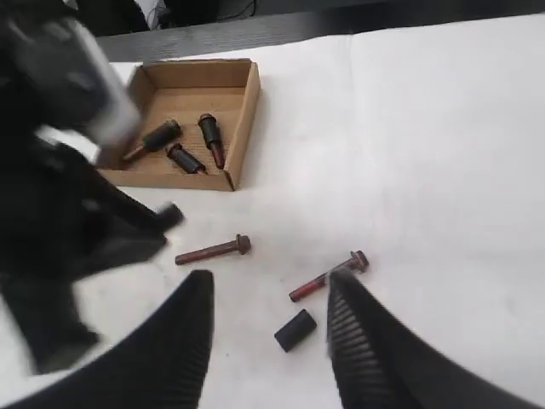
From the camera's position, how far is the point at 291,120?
1.568 feet

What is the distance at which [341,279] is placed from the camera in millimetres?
111

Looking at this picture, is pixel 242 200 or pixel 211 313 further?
pixel 242 200

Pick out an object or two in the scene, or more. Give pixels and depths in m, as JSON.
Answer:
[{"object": "loose sleeve", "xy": [295, 329], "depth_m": 0.343}, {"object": "cardboard box", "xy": [245, 115], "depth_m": 0.451}]

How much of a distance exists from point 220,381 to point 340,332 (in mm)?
276

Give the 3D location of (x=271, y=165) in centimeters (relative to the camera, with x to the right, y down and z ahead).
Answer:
(-0.3, -2.2, 44.9)

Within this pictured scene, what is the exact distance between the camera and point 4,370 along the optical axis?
0.38 meters

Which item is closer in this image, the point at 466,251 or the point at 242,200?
the point at 466,251

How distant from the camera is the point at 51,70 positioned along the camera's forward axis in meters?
0.16

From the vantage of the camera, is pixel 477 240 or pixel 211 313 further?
pixel 477 240

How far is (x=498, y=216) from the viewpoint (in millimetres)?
376

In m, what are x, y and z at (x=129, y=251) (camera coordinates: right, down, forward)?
(-0.086, 0.039, 0.248)

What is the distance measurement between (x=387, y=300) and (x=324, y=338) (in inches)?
2.42

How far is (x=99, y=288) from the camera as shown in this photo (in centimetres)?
40.9

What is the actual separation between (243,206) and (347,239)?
0.362 ft

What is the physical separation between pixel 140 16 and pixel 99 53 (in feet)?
4.83

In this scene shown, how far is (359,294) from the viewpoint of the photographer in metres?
0.10

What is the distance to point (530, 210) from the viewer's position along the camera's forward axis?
14.67 inches
